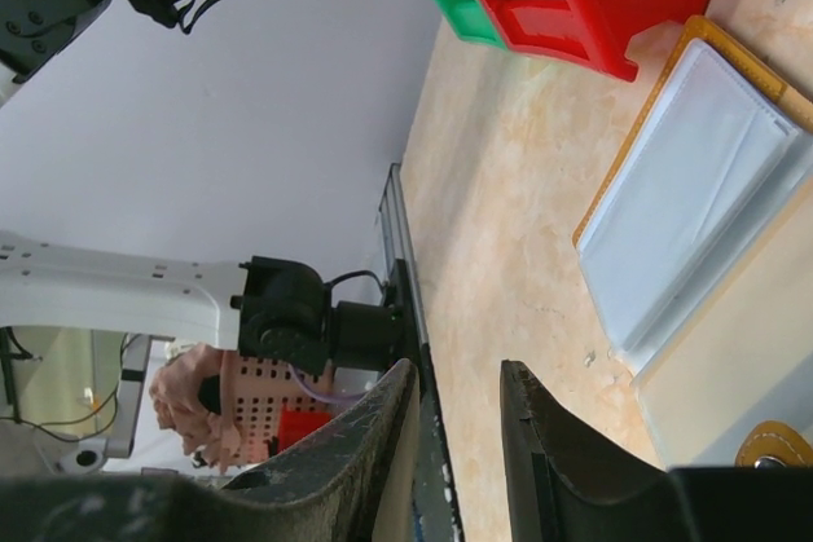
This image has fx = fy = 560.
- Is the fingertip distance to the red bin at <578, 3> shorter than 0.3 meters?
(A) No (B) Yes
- B
